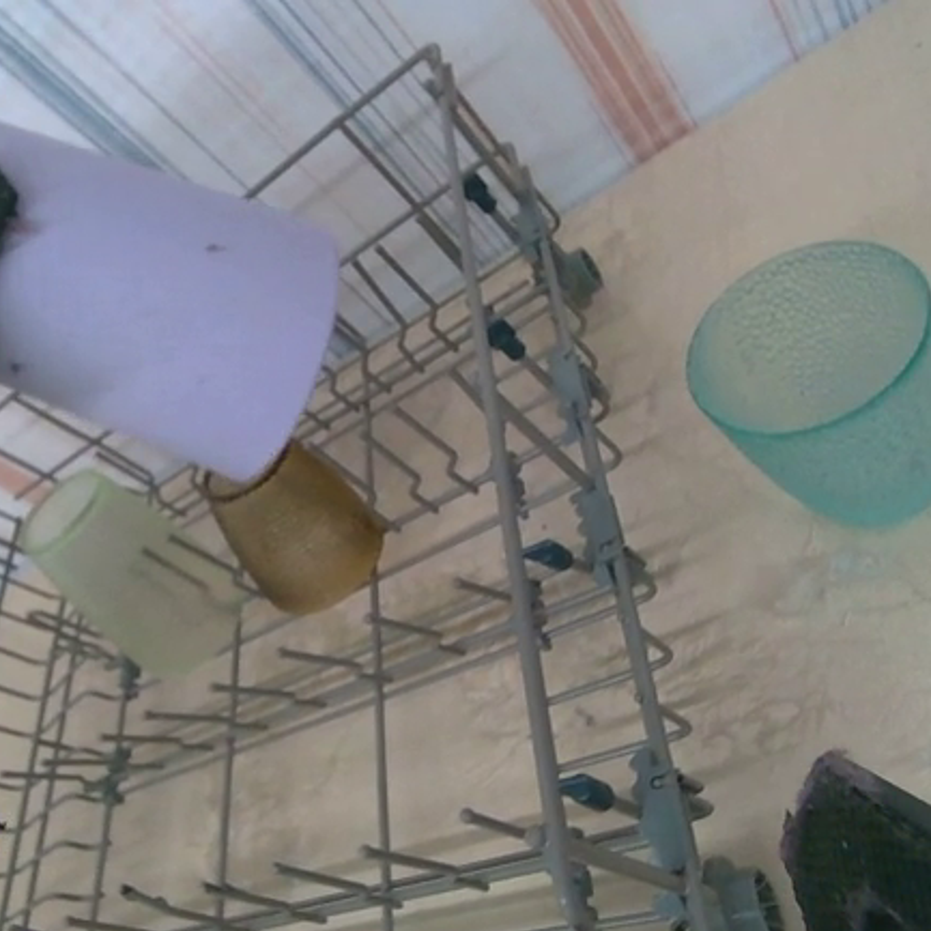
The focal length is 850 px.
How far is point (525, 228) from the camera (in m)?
0.425
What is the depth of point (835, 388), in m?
0.337
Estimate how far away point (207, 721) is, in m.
0.519
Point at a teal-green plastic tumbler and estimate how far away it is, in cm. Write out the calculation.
Position in the image: (818, 364)
Opposite edges: (793, 251), (848, 523)
Apparent size = sqrt((848 - 793)**2 + (523 - 251)**2) = 278 px
Physical size ~ 10.5 cm
Depth = focal length * physical size / apparent size = 850 * 10.5 / 278 = 32.1 cm
